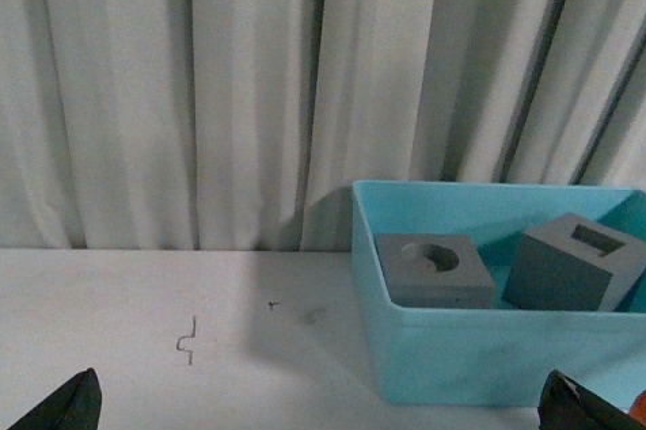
tool tip to the box seen at (477,358), distance please
Options: 20.7 cm | 34.9 cm

34.9 cm

